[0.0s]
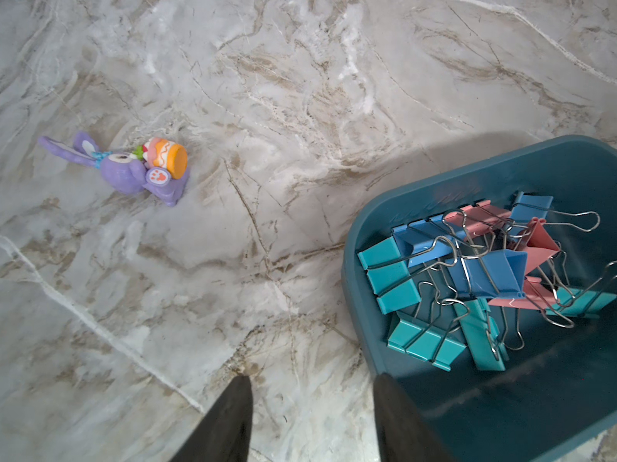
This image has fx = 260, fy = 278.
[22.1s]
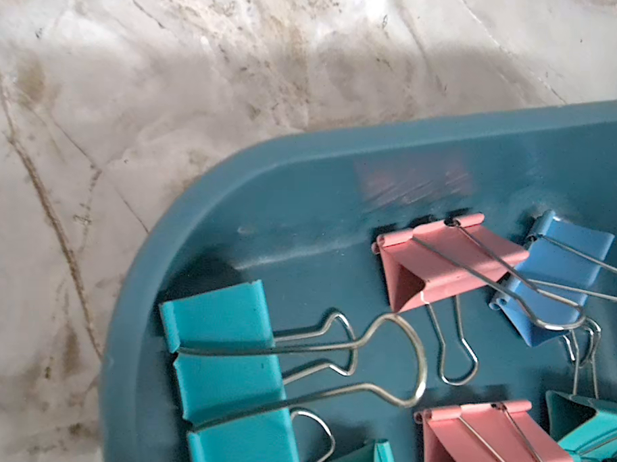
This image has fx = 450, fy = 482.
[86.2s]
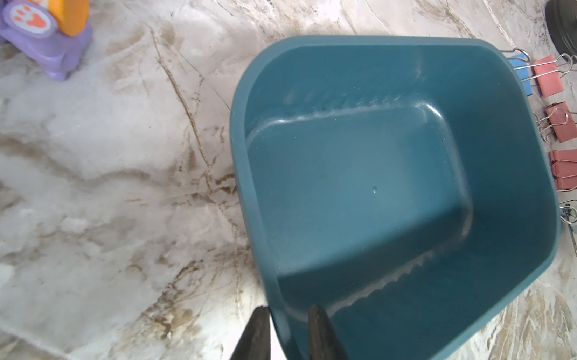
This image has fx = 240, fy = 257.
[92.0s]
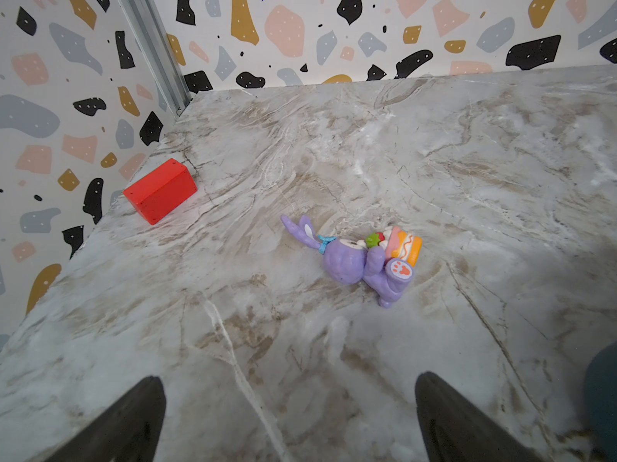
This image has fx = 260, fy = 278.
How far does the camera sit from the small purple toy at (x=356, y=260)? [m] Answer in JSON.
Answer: {"estimate_m": 0.163}
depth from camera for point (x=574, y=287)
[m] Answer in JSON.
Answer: {"estimate_m": 0.178}
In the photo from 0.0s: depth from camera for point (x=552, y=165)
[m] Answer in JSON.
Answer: {"estimate_m": 0.213}
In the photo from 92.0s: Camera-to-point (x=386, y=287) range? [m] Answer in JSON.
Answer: {"estimate_m": 0.162}
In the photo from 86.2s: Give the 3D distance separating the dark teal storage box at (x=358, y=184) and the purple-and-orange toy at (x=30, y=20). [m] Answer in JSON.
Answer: {"estimate_m": 0.198}
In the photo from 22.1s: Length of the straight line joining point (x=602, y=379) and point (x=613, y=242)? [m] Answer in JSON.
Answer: {"estimate_m": 0.056}
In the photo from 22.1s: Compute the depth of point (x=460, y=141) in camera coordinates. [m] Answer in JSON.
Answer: {"estimate_m": 0.126}
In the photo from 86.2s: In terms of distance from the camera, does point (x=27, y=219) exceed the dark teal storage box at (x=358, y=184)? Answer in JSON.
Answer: {"estimate": false}
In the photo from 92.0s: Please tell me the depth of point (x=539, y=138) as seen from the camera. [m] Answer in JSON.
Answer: {"estimate_m": 0.271}
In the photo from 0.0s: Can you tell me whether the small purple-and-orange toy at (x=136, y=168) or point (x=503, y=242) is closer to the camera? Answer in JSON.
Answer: {"estimate": "small purple-and-orange toy at (x=136, y=168)"}
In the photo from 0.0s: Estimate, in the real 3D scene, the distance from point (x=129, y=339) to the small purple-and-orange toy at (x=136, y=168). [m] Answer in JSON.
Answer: {"estimate_m": 0.117}
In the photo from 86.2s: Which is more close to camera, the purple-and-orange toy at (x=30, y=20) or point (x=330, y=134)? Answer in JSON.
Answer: {"estimate": "purple-and-orange toy at (x=30, y=20)"}
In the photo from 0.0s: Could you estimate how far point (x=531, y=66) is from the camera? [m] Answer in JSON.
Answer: {"estimate_m": 0.312}
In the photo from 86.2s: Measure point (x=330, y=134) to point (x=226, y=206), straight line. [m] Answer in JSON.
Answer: {"estimate_m": 0.095}
